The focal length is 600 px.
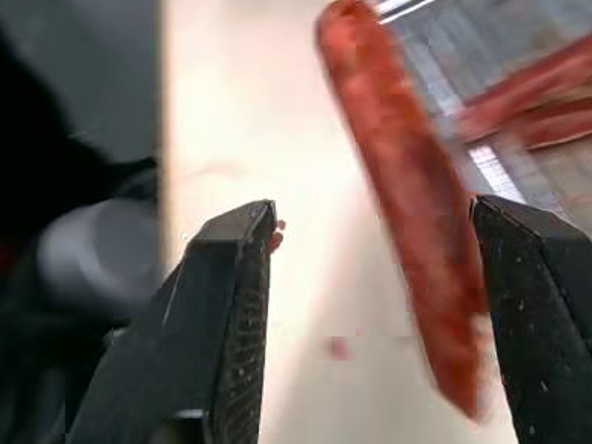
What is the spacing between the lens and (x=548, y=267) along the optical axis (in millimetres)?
69

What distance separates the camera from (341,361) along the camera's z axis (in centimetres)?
24.1

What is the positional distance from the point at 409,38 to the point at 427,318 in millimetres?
204

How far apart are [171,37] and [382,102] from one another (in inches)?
9.19

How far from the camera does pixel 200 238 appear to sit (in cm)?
8.1

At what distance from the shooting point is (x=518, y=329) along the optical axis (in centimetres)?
7.8

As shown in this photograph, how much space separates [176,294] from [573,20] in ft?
0.810

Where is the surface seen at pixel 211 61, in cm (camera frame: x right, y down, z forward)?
(-4.6, -8.8, 32.5)

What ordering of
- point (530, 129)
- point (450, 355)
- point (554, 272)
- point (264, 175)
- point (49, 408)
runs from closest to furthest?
1. point (554, 272)
2. point (450, 355)
3. point (530, 129)
4. point (264, 175)
5. point (49, 408)

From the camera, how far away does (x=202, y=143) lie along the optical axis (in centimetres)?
30.6

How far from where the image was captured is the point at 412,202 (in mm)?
111

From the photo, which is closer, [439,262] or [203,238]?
[203,238]

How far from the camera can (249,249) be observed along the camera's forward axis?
0.080 metres

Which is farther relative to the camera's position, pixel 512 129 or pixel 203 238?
pixel 512 129

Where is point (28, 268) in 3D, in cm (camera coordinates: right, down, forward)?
(-18.5, 3.2, 43.4)

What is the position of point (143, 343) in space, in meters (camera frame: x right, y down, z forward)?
(-0.016, 0.013, 0.066)

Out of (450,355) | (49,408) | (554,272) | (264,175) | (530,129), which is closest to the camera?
(554,272)

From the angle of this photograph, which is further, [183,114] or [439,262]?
[183,114]

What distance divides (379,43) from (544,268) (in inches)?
3.53

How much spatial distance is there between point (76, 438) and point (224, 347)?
16mm

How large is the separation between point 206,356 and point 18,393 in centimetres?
34.7

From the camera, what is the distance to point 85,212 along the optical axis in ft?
1.455

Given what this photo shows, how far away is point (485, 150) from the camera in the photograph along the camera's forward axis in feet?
0.799
